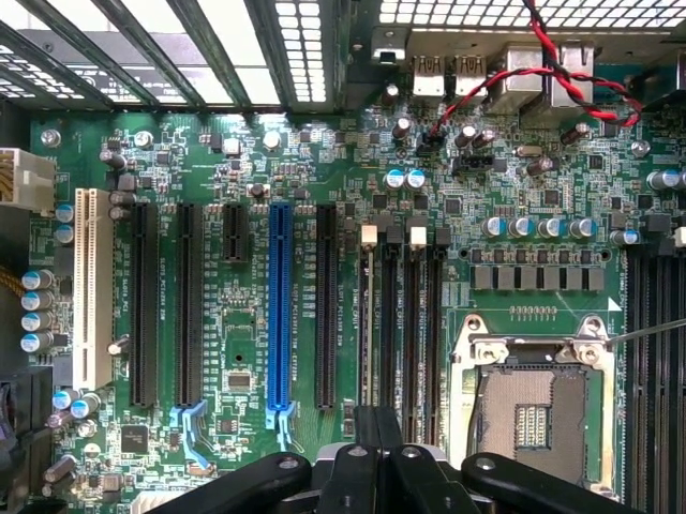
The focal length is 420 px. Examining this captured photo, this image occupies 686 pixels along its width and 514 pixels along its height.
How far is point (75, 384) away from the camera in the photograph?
17.6 centimetres

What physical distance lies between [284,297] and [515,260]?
106 mm

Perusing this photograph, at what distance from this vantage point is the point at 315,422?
193 millimetres

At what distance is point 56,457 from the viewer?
190 millimetres

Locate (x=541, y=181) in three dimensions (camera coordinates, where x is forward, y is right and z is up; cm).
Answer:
(19.5, 9.3, 3.7)

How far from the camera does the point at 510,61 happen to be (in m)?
0.166

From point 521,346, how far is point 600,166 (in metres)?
0.091

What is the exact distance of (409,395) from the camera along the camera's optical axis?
0.628ft

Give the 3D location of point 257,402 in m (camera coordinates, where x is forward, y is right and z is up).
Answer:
(0.193, -0.039, -0.064)

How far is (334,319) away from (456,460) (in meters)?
0.086

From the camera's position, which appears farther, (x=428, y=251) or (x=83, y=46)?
(x=428, y=251)

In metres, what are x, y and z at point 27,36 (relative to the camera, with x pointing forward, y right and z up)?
(0.132, -0.099, 0.071)

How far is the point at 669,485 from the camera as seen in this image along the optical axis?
0.194 meters

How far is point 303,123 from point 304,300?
81mm

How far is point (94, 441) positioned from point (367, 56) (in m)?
0.210

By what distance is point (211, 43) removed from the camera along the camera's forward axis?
133 mm

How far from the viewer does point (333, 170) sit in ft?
0.635

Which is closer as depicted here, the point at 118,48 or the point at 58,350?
the point at 118,48

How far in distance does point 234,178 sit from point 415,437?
0.144 meters

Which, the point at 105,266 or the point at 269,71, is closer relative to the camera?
the point at 269,71

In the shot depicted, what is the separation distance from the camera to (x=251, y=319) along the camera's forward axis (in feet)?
0.632
